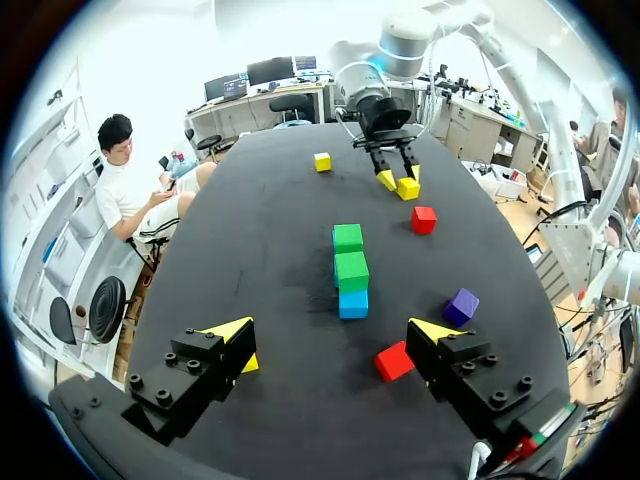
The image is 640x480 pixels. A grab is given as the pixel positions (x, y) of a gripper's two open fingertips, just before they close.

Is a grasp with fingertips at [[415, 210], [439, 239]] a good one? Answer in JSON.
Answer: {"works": true}

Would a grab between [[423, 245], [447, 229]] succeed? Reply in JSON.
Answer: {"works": false, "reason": "slips"}

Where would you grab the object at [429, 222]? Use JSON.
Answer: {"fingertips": [[403, 224], [439, 225]]}

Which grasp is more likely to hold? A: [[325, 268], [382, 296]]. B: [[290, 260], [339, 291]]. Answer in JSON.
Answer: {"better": "A", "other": "finger_hits_object"}

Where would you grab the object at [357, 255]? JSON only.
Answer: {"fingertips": [[327, 290], [375, 286]]}

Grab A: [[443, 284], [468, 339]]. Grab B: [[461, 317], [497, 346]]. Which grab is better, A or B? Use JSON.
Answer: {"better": "A", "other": "finger_hits_object"}

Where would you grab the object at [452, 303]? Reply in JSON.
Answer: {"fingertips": [[450, 285], [466, 337]]}

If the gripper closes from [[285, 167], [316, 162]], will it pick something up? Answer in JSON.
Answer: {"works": false, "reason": "slips"}

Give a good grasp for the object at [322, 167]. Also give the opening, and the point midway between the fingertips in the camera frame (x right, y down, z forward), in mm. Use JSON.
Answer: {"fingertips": [[311, 168], [332, 163]], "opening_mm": 51, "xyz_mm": [-17, -174, 441]}

